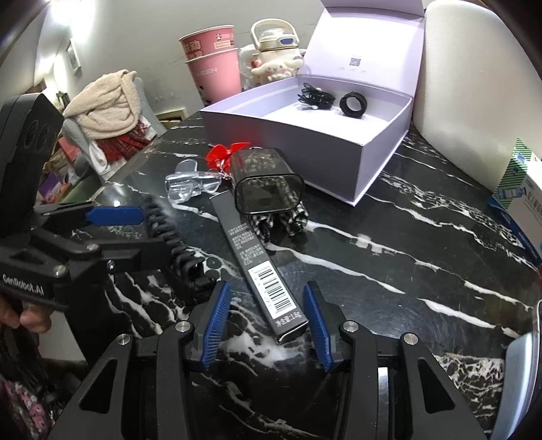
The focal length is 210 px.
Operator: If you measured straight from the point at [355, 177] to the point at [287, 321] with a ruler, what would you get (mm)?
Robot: 116
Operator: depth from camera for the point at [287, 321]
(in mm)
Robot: 96
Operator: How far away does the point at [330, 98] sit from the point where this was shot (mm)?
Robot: 296
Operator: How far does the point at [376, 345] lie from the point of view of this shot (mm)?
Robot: 64
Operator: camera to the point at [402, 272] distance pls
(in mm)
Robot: 123
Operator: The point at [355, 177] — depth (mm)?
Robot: 148
